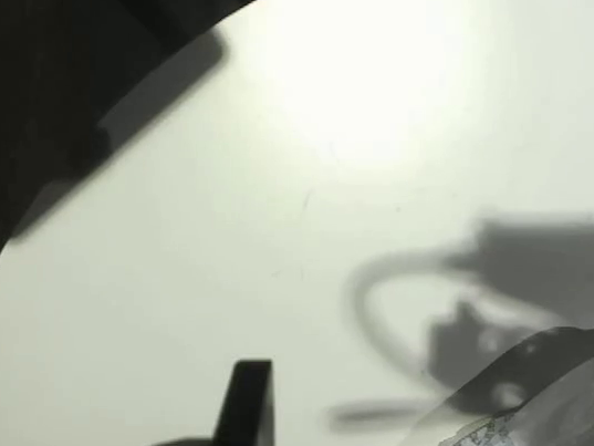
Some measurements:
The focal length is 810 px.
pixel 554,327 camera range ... 22 inches
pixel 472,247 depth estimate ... 22 inches
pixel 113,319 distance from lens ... 24 inches
